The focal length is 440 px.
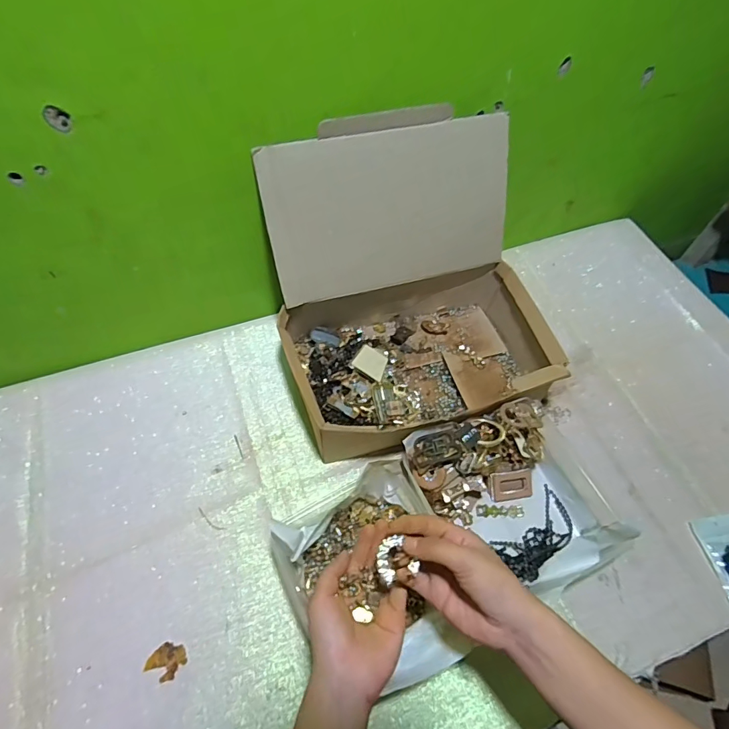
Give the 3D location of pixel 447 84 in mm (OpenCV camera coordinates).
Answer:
(96, -322, 510)

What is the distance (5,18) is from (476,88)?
18.01 inches

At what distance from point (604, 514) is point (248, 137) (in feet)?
1.99

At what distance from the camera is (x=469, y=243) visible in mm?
615

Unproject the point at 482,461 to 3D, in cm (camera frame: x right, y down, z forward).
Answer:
(14.1, 11.5, 52.8)

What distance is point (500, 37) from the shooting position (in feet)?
1.62

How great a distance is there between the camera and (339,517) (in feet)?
1.68

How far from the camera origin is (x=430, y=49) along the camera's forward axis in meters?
0.48

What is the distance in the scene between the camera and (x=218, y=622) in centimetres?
49.3

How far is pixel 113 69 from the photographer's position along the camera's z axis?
0.39 meters

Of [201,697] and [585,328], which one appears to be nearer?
[201,697]

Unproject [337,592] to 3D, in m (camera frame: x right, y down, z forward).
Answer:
(-0.024, 0.201, 0.393)

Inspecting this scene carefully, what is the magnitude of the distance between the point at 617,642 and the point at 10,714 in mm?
632

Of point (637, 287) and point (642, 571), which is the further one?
point (637, 287)

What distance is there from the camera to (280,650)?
18.77 inches

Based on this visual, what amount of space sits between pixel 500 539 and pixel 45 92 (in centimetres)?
64.5

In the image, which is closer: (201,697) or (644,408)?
(201,697)

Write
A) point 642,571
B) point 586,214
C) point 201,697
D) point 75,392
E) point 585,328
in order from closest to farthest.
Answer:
point 201,697, point 642,571, point 75,392, point 585,328, point 586,214

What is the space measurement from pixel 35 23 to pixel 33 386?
0.44m

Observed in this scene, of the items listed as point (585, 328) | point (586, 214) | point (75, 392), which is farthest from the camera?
point (586, 214)

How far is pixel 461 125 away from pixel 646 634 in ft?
2.00

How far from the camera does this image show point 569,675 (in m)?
0.32

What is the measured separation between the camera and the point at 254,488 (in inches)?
22.39
